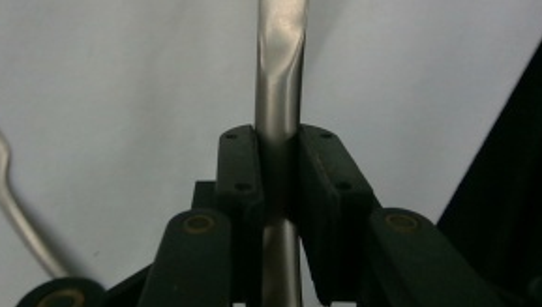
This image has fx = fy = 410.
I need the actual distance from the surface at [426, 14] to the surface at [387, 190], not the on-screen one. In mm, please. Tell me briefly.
approx 70 mm
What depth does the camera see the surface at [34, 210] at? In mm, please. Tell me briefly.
It's roughly 139 mm from the lens.
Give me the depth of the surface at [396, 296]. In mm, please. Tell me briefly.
55 mm from the camera.
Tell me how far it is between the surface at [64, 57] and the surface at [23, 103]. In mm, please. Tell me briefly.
22 mm
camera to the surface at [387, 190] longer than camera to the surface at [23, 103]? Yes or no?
yes
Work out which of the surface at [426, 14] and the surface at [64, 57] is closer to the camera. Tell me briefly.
The surface at [64, 57] is nearer the lens.
